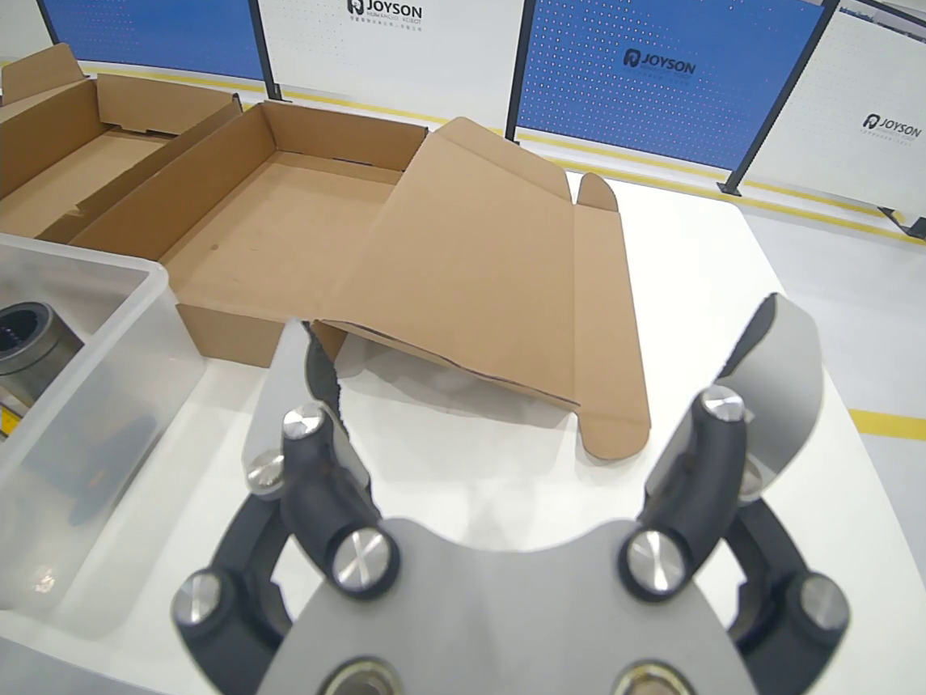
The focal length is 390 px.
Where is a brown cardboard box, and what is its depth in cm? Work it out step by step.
Position in the image: (472, 264)
Edges: (141, 185), (634, 315)
Size in pixels = √((634 - 141)² + (315 - 185)²) = 510 px
Real size ≈ 48.1 cm
Distance from the camera = focal length · real size / size in pixels = 390 · 48.1 / 510 = 36.8 cm
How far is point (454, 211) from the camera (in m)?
0.39
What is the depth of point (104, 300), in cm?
24.3
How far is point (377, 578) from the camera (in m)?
0.05
